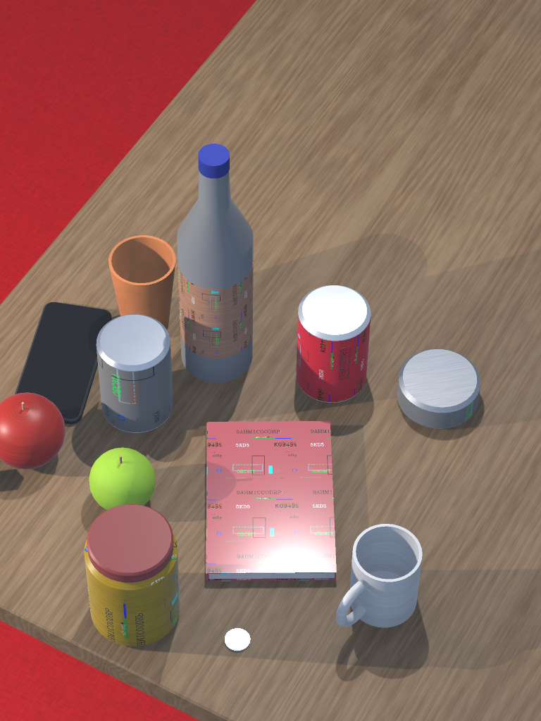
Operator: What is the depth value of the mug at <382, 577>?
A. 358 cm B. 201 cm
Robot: B.
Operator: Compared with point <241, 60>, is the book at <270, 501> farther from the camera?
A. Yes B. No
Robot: B.
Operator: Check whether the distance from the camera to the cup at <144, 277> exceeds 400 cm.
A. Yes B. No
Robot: B.
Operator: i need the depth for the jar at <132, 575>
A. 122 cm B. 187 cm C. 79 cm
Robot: B.
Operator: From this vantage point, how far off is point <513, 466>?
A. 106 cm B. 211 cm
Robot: B.
